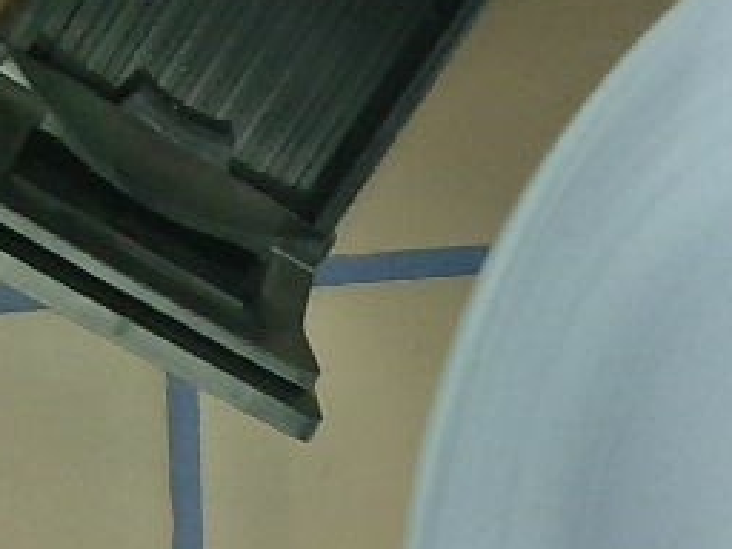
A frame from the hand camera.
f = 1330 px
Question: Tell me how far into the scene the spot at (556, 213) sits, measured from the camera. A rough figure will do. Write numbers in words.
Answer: Seventeen centimetres.

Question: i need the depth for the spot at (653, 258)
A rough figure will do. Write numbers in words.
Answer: Twenty centimetres.

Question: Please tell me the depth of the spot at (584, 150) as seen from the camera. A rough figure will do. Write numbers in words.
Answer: Seventeen centimetres.

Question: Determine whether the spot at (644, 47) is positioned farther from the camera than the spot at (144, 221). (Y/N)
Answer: N.

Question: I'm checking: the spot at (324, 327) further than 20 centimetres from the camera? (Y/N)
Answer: Y.

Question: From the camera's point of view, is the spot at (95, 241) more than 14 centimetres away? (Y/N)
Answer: Y.

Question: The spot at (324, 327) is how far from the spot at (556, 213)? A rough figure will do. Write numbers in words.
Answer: Twenty-three centimetres.

